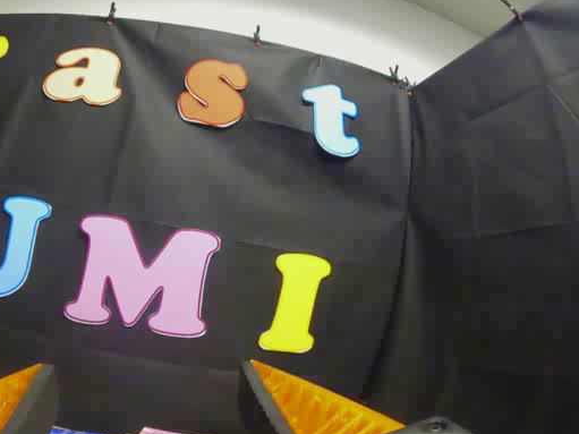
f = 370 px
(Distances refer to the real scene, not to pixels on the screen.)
The direct distance between point (280,104) and point (308,291) works out to 615 mm.
The range from the camera to point (299,17) is 1444 mm.
Point (196,22) sits 1265 mm from the camera.
In camera coordinates, point (210,24) has a depth of 1277 mm.
From the viewpoint of this photo, point (280,104) is 1071 mm away.
From the lens, point (50,28) is about 888 mm away.
Point (48,322) is at a depth of 745 mm.
Point (299,17) and point (48,322) are 1639 mm apart.
